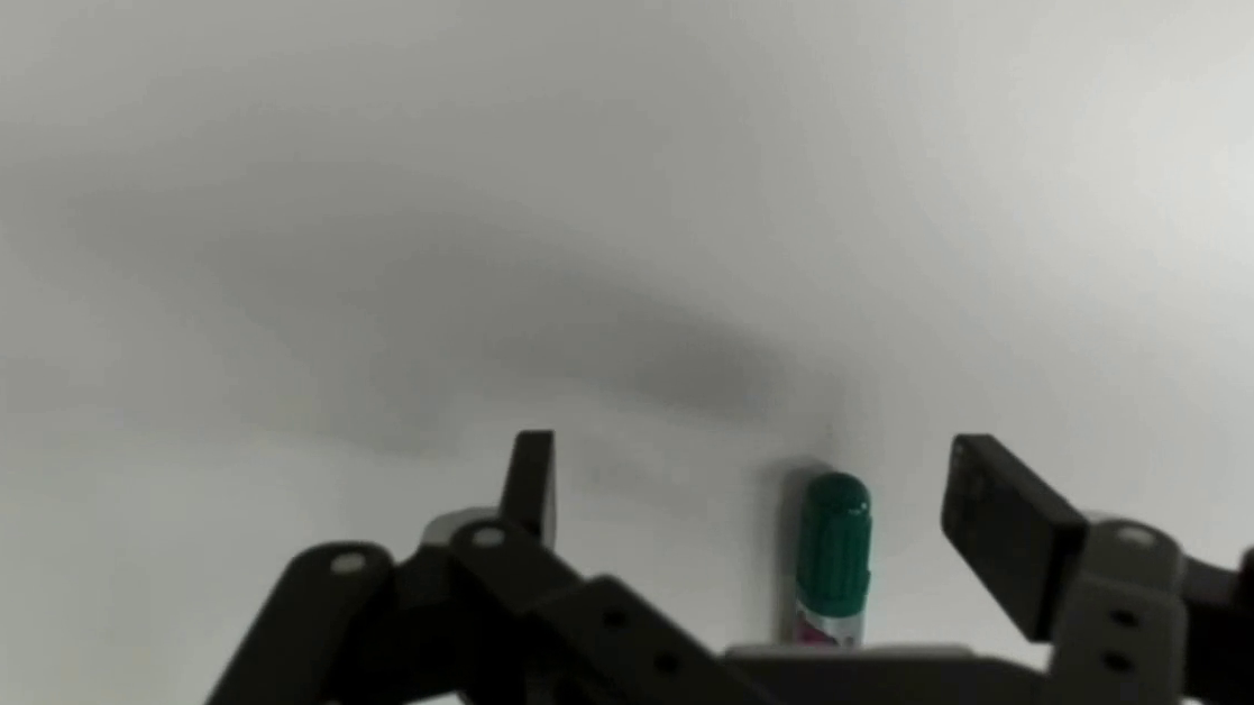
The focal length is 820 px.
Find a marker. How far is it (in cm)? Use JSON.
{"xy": [836, 523], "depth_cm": 18.9}
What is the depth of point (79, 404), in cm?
15.7
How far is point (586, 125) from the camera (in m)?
0.15
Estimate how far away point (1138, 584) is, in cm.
10.3
